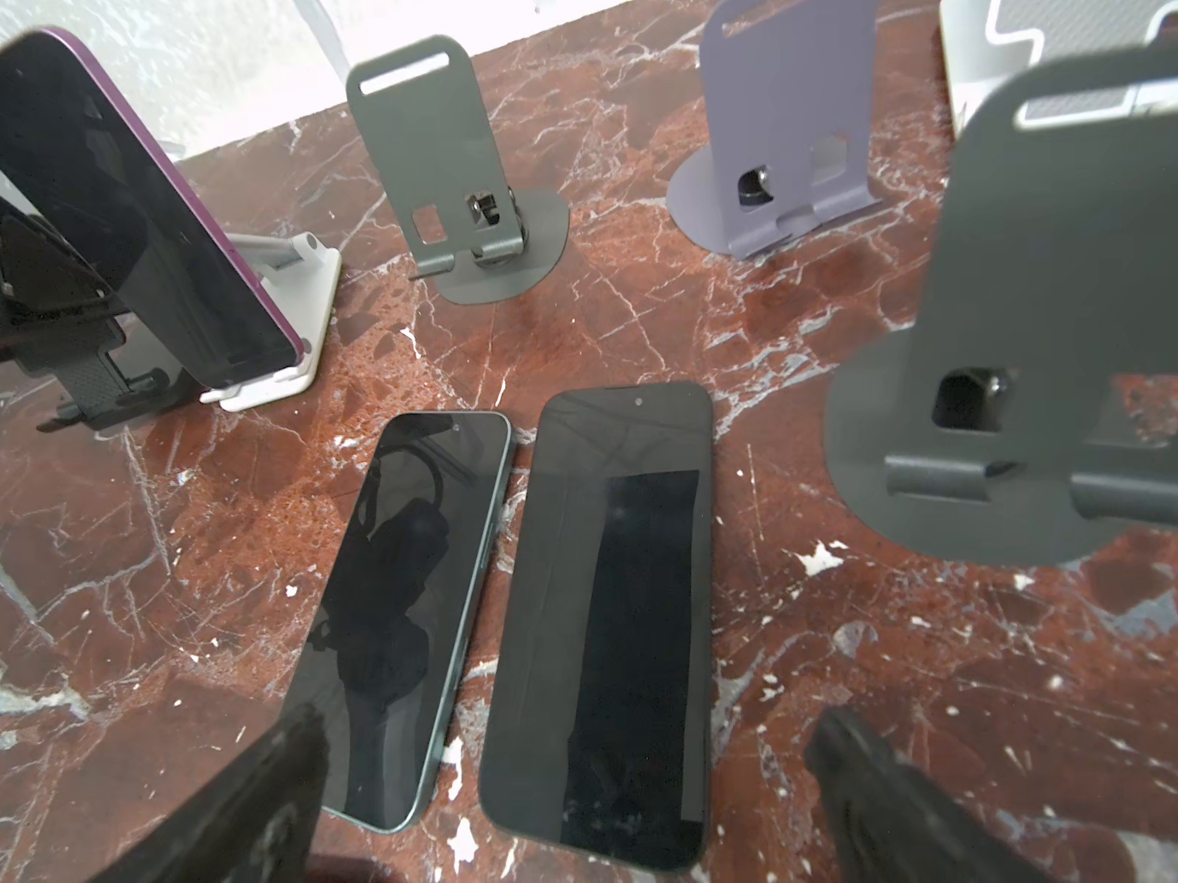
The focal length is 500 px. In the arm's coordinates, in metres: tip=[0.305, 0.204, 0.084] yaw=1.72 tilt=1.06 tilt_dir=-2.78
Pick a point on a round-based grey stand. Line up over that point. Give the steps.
Round-based grey stand: at (1024, 528)
Spot straight below the gripper: (637, 744)
Gap right in the picture ≈ 0.119 m
Gap up in the picture ≈ 0.050 m
Picture right, in the arm's axes = (cos(yaw), sin(yaw)) = (cos(1.72), sin(1.72)) = (-0.149, 0.989)
Picture up, in the arm's axes = (-sin(yaw), cos(yaw)) = (-0.989, -0.149)
Move = gap right · picture right + gap up · picture up = 0.119 · (-0.149, 0.989) + 0.050 · (-0.989, -0.149) = (-0.067, 0.110) m
Goal = tip + move = (0.305, 0.204) + (-0.067, 0.110) = (0.238, 0.314) m
Length of the move = √((-0.067)² + 0.110²) = 0.129 m
Lined up before moving (within 0.02 m)? 0.129 ≥ 0.02, so no
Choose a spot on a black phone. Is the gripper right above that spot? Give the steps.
Black phone: at (386, 642)
Spot straight below the gripper: (637, 744)
Gap right in the picture ≈ -0.095 m
Gap up in the picture ≈ 0.034 m
Picture right, in the arm's axes = (cos(yaw), sin(yaw)) = (cos(1.72), sin(1.72)) = (-0.149, 0.989)
Picture up, in the arm's axes = (-sin(yaw), cos(yaw)) = (-0.989, -0.149)
Move = gap right · picture right + gap up · picture up = -0.095 · (-0.149, 0.989) + 0.034 · (-0.989, -0.149) = (-0.019, -0.099) m
Goal = tip + move = (0.305, 0.204) + (-0.019, -0.099) = (0.286, 0.105) m
Length of the move = √((-0.019)² + (-0.099)²) = 0.101 m
Lined up (within 0.02 m)? 0.101 ≥ 0.02, so no
